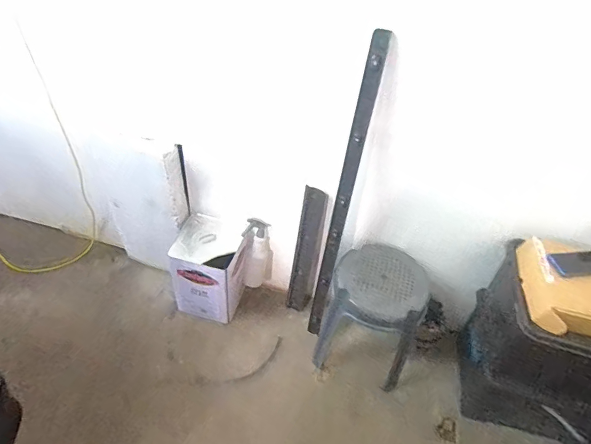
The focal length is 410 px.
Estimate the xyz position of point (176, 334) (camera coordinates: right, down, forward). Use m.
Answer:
(-0.480, 0.454, 1.649)

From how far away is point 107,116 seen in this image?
1558mm

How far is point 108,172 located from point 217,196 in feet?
1.448

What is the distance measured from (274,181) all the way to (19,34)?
96.9 centimetres

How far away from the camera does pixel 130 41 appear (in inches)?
57.71

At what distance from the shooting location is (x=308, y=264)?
1.606 meters

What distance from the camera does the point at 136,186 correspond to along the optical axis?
1.656m

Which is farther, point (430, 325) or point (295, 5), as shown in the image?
point (430, 325)

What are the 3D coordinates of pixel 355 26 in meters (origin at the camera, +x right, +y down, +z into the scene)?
(0.216, -0.701, 1.473)

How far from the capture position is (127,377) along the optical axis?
1.518 m

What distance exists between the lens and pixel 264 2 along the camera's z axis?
4.758 ft

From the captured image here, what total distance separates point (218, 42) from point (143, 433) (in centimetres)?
140.8

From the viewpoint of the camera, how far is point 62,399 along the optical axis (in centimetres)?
145.7

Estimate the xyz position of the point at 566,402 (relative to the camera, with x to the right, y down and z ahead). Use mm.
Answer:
(896, 598, 1356)

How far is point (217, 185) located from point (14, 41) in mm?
791

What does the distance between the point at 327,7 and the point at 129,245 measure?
131.5 cm

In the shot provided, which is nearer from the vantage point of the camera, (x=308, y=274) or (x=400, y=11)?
(x=400, y=11)

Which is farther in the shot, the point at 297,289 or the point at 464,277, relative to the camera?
the point at 297,289

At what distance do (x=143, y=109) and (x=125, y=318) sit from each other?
82.4 centimetres

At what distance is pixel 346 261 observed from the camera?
144.0 centimetres

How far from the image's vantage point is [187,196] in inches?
62.74
